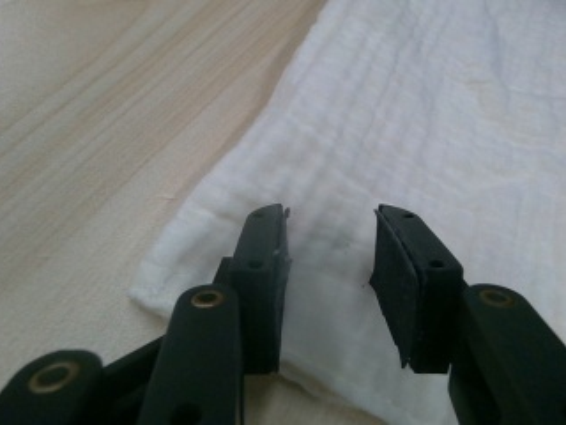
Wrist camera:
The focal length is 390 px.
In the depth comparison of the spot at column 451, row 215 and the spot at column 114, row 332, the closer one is the spot at column 114, row 332.
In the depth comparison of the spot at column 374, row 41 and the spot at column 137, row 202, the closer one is the spot at column 137, row 202.
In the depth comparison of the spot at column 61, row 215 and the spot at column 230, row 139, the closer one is the spot at column 61, row 215.
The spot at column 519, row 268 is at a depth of 11.8 centimetres.
